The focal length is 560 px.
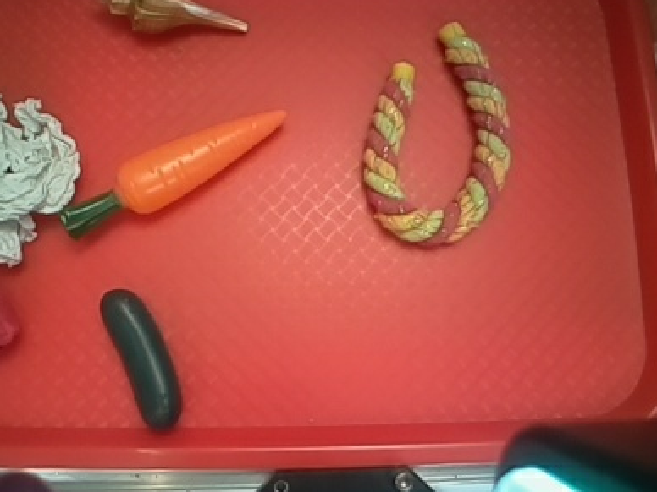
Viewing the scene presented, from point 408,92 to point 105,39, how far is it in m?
0.17

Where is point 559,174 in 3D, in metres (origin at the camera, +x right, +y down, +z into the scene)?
(0.125, -0.038, 0.308)

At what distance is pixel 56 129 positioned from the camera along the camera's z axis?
285mm

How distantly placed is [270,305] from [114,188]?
0.320 ft

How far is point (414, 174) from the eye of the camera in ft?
0.99

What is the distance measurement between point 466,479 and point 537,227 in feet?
0.44

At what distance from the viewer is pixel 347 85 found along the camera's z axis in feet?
1.02

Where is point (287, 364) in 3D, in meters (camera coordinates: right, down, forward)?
(-0.021, 0.059, 0.278)

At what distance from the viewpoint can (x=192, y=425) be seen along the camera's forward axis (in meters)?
0.27

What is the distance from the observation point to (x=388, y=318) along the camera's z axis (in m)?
0.29

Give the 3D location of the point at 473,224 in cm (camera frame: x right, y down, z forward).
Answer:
(7.4, -1.1, 29.2)

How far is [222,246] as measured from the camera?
0.29 metres

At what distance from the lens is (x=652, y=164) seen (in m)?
0.30

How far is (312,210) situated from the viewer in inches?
11.58

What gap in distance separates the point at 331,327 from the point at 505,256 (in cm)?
9.9

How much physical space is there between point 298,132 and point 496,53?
0.12 metres

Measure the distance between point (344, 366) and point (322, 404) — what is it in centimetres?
2.2

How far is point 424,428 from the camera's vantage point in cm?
27.3
